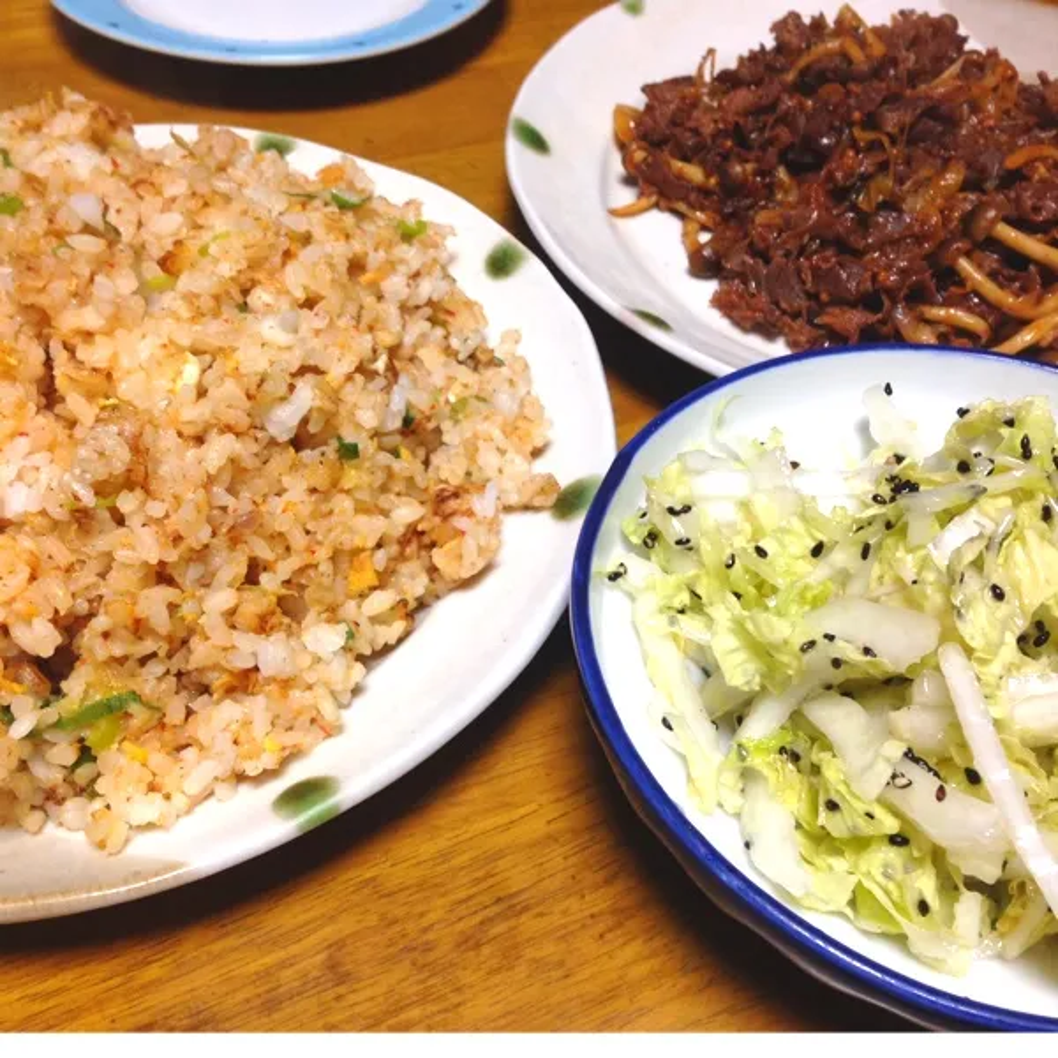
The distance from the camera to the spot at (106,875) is 33.5 cm.
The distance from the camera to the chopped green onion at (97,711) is 36.1 cm.
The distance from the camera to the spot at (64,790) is 35.8 cm.
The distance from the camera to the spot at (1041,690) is 34.1 cm.
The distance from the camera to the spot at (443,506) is 40.8 cm.
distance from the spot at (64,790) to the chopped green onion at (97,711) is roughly 1.9 cm
